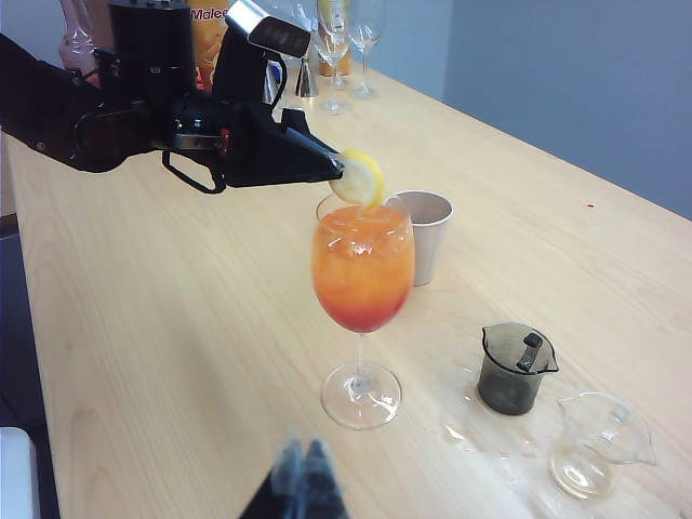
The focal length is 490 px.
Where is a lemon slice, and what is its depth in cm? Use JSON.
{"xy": [361, 183], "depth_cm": 34.9}
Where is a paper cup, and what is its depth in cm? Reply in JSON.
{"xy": [430, 210], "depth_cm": 57.0}
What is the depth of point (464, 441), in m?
0.418
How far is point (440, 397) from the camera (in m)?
0.453
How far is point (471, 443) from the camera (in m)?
0.417
